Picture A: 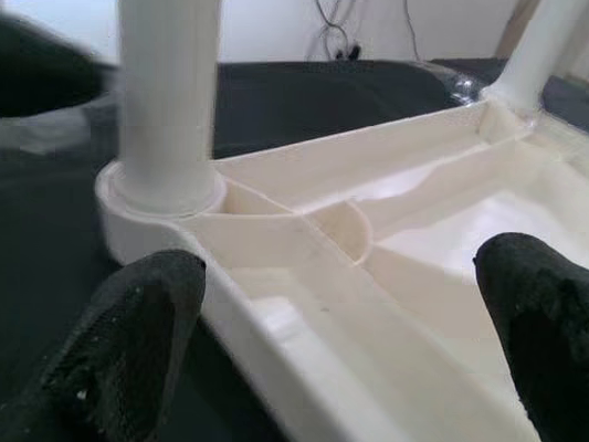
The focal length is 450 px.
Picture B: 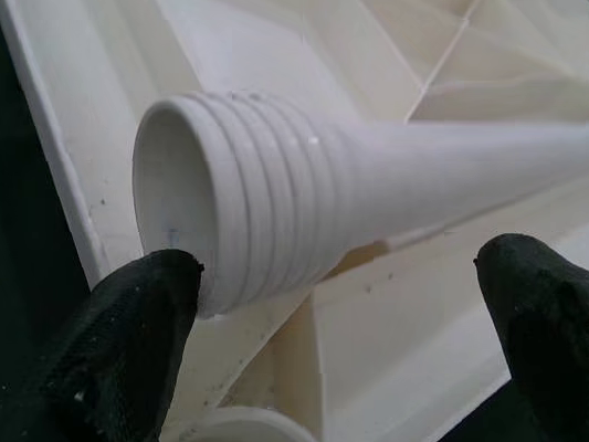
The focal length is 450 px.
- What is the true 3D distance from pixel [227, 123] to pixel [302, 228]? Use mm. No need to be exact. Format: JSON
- {"answer_mm": 26}
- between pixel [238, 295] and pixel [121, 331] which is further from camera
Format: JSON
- {"answer": "pixel [238, 295]"}
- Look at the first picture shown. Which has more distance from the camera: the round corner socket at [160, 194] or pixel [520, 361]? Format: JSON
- {"answer": "round corner socket at [160, 194]"}
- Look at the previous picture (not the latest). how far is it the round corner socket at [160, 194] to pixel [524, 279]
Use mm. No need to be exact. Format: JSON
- {"answer_mm": 144}
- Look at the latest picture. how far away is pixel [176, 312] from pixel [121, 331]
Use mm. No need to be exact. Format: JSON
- {"answer_mm": 17}
